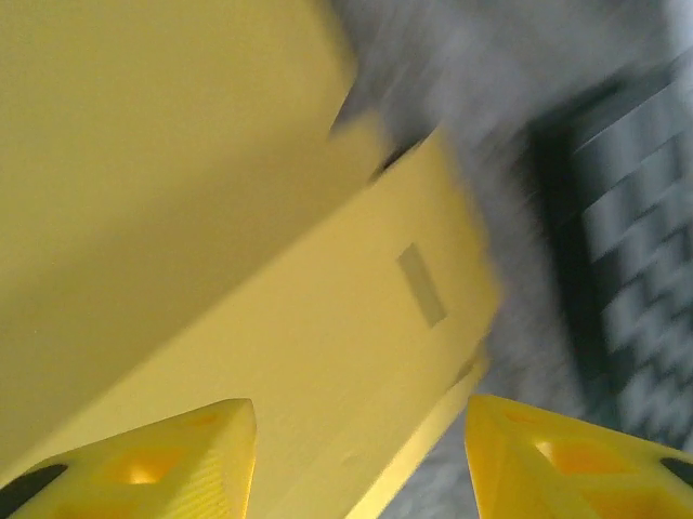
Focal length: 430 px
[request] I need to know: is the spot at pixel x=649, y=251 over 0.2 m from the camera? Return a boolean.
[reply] True
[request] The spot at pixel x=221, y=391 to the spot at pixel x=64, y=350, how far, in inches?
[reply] 2.4
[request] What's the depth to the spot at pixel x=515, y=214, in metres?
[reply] 0.299
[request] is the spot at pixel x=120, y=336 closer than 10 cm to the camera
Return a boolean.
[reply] False
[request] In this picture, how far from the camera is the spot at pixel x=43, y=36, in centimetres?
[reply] 14.0
